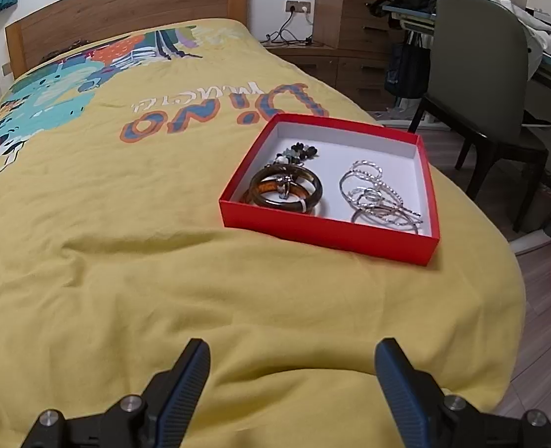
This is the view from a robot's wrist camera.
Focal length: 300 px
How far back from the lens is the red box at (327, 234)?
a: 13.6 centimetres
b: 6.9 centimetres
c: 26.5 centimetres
c: 26.5 centimetres
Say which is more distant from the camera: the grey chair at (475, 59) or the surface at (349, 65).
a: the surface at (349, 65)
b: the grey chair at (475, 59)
a: the surface at (349, 65)
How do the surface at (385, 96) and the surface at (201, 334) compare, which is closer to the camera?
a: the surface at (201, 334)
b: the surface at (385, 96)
a: the surface at (201, 334)
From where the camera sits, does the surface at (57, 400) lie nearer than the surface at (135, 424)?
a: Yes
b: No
b: No
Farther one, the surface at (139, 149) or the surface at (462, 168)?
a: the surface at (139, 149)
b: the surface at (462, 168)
b: the surface at (462, 168)
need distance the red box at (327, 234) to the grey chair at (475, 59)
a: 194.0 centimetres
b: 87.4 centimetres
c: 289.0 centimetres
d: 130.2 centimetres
b: 87.4 centimetres
